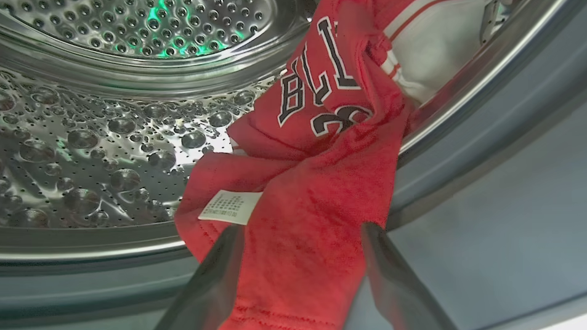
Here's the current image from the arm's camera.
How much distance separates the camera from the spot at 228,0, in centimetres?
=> I'd say 31.1 cm.
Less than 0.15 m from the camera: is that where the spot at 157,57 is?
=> no
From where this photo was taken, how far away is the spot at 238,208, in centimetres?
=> 14.3 cm or so.
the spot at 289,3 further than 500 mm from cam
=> no
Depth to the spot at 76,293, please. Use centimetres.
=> 11.7 cm, roughly.
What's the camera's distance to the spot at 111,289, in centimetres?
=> Roughly 12.3 cm from the viewpoint.
